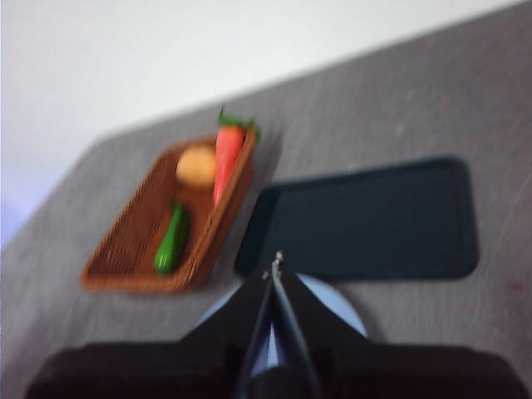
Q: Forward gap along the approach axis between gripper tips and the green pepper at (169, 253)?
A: 30.6cm
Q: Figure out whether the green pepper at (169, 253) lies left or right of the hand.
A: Left
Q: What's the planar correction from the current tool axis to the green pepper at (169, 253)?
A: Left by 13.1cm, down by 16.7cm
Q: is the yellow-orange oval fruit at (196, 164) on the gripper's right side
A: No
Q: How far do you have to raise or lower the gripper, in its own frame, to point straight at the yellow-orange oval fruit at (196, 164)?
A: Down by 8.2cm
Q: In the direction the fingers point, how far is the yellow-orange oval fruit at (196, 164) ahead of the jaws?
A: 42.3cm
